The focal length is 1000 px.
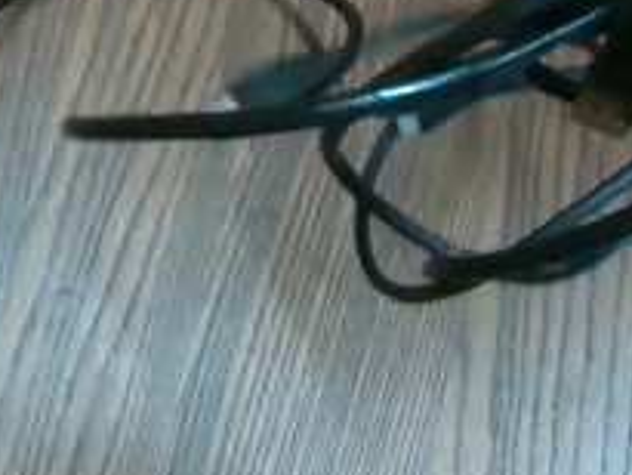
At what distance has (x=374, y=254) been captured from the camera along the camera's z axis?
0.375m

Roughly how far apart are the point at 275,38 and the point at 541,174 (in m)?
0.110

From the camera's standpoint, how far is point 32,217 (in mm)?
351

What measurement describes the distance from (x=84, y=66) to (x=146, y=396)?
122mm

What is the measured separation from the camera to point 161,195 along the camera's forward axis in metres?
0.362

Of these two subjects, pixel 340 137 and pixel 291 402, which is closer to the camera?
pixel 291 402

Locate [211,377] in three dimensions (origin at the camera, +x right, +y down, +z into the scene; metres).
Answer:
(-0.038, 0.050, 0.353)

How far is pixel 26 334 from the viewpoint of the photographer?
1.121 feet

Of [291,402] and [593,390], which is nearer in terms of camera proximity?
[291,402]

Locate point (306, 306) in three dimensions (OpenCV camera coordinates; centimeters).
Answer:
(-0.5, 2.6, 36.6)

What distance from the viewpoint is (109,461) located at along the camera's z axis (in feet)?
1.113

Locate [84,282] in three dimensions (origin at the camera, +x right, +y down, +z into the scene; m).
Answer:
(-0.083, 0.016, 0.350)

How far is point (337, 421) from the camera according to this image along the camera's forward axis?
0.360 meters

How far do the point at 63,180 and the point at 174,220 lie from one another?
42mm

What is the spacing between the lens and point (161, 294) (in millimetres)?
355

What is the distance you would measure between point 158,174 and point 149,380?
7.5 cm

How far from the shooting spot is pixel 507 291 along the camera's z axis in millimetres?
383

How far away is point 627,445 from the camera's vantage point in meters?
0.382

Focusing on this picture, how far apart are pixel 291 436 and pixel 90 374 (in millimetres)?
74

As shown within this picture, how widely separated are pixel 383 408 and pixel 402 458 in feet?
0.062
